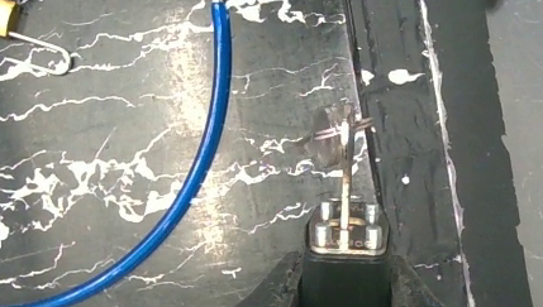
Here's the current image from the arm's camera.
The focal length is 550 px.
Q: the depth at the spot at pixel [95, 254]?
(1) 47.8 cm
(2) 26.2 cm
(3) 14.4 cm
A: 1
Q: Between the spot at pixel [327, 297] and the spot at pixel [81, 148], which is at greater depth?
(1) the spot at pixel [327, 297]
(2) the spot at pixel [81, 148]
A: 2
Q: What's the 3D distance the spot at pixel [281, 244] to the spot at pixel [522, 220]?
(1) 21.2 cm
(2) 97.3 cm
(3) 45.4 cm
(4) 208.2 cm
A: 1
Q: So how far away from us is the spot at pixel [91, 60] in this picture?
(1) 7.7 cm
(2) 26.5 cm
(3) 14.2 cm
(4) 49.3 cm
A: 4
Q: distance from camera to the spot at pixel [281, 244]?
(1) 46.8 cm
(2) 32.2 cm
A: 1
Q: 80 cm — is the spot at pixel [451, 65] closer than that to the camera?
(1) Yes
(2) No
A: 1
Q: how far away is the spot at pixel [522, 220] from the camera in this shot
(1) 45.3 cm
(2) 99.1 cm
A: 1
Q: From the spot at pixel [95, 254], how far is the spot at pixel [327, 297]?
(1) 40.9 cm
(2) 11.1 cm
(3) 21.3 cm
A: 1
